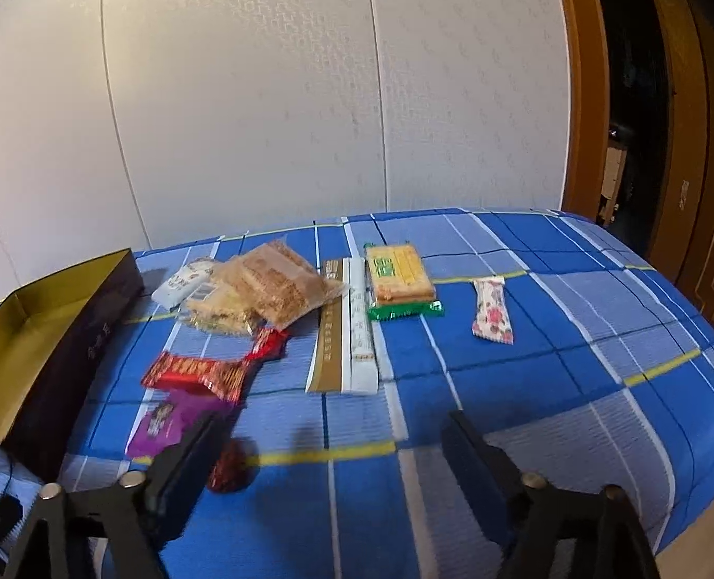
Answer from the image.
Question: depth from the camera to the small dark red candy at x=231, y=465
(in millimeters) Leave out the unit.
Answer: 130

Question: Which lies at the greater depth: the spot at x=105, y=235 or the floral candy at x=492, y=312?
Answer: spot at x=105, y=235

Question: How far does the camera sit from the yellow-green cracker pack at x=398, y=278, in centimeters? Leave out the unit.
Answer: 26.5

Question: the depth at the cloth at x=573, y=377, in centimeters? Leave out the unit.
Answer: 18.0

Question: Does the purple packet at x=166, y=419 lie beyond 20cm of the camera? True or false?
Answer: False

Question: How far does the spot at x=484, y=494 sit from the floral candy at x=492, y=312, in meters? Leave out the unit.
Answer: 0.183

